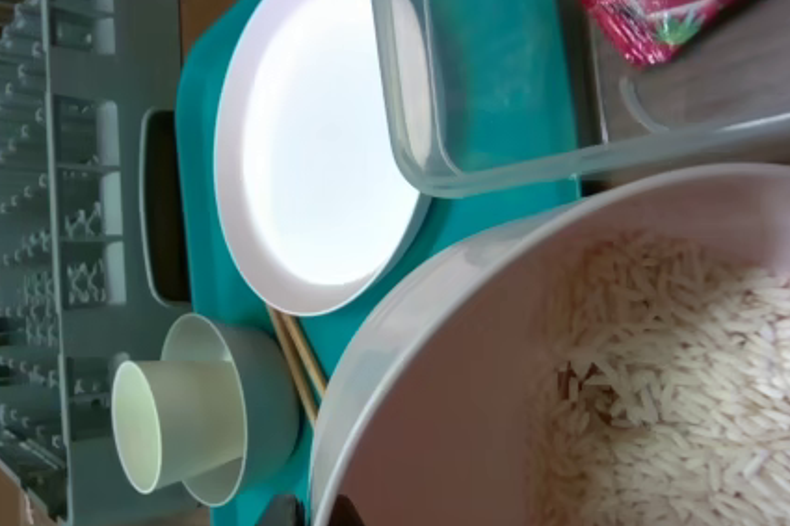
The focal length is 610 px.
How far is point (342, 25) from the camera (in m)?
0.312
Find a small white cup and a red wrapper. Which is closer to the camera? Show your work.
Small white cup: pixel (175, 398), depth ≈ 34.0 cm
Red wrapper: pixel (651, 10), depth ≈ 19.3 cm
Depths: 19.3 < 34.0
Answer: red wrapper
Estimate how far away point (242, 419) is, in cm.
35.8
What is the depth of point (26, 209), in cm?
75.6
